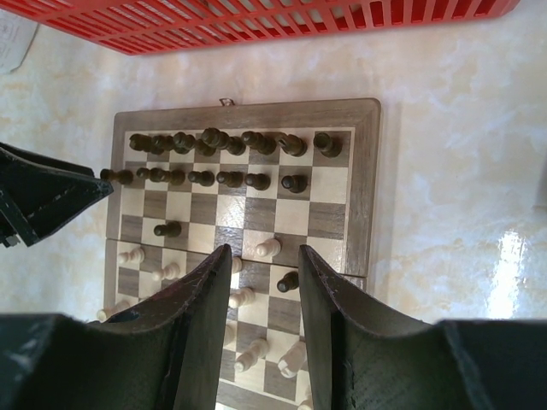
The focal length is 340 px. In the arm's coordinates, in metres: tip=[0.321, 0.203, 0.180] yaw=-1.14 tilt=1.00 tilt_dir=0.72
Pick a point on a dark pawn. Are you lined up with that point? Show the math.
Dark pawn: pixel (329, 145)
Where the gripper would land if lowered vertically: (335, 242)
Gap right in the picture ≈ 0.003 m
Gap up in the picture ≈ 0.073 m
Picture right, in the arm's axes = (cos(yaw), sin(yaw)) = (cos(-1.14), sin(-1.14)) = (0.418, -0.909)
Picture up, in the arm's axes = (-sin(yaw), cos(yaw)) = (0.909, 0.418)
Move = gap right × picture right + gap up × picture up = 0.003 × (0.418, -0.909) + 0.073 × (0.909, 0.418) = (0.068, 0.028) m
New position = tip + move = (0.321, 0.203) + (0.068, 0.028) = (0.389, 0.231) m
Distance to move = √(0.068² + 0.028²) = 0.074 m
Lined up (within 0.02 m)? 0.074 ≥ 0.02, so no
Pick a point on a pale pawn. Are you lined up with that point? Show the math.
Pale pawn: pixel (259, 348)
Where the gripper would land if lowered vertically: (335, 242)
Gap right in the picture ≈ -0.066 m
Gap up in the picture ≈ -0.094 m
Picture right, in the arm's axes = (cos(yaw), sin(yaw)) = (cos(-1.14), sin(-1.14)) = (0.418, -0.909)
Picture up, in the arm's axes = (-sin(yaw), cos(yaw)) = (0.909, 0.418)
Move = gap right × picture right + gap up × picture up = -0.066 × (0.418, -0.909) + (-0.094) × (0.909, 0.418) = (-0.113, 0.021) m
New position = tip + move = (0.321, 0.203) + (-0.113, 0.021) = (0.208, 0.224) m
Distance to move = √((-0.113)² + 0.021²) = 0.115 m
Lined up (within 0.02 m)? 0.115 ≥ 0.02, so no
